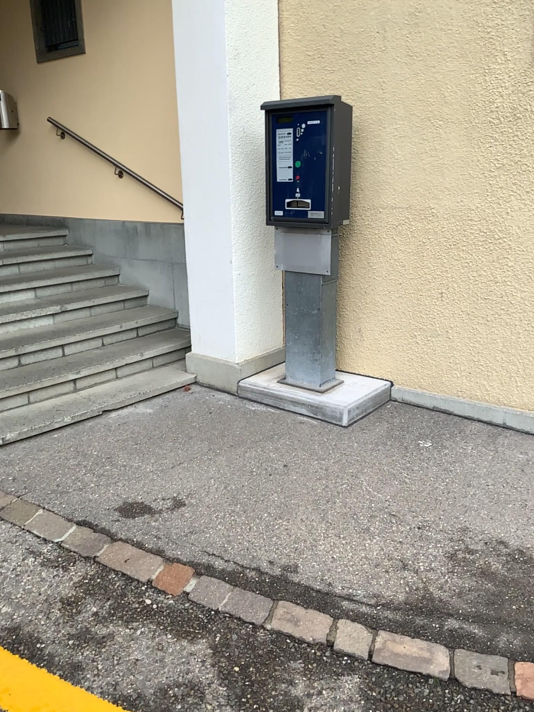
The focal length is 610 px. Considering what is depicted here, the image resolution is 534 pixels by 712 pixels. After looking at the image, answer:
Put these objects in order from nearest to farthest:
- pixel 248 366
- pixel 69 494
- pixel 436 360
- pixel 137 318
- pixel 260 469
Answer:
pixel 69 494
pixel 260 469
pixel 436 360
pixel 248 366
pixel 137 318

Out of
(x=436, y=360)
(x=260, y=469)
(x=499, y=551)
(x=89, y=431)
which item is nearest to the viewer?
(x=499, y=551)

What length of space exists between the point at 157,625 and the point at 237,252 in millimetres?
2305

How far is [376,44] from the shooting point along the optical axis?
3.41 metres

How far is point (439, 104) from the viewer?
10.7 ft

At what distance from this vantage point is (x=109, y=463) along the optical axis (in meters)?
3.06

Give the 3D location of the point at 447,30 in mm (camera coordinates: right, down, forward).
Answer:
(954, -1713, 3161)

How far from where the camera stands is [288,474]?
296cm

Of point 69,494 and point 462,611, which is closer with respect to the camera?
point 462,611

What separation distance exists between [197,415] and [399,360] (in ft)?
4.30

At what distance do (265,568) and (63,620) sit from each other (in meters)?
0.73

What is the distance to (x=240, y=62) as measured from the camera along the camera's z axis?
3.48 meters

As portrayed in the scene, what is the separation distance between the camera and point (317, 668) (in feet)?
6.18

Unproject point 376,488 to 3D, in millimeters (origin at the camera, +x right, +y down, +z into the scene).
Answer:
(514, 622, 2837)

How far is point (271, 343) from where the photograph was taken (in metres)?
4.16

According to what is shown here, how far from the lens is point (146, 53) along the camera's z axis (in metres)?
4.43

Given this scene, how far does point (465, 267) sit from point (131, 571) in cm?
237

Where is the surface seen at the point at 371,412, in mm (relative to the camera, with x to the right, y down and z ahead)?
(628, 338, 3648)

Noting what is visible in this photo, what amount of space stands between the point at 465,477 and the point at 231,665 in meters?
1.53

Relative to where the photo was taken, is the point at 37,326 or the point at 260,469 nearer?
the point at 260,469

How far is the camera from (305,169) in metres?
3.38

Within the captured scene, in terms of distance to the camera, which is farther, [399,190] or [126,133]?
[126,133]

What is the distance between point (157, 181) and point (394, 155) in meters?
1.93
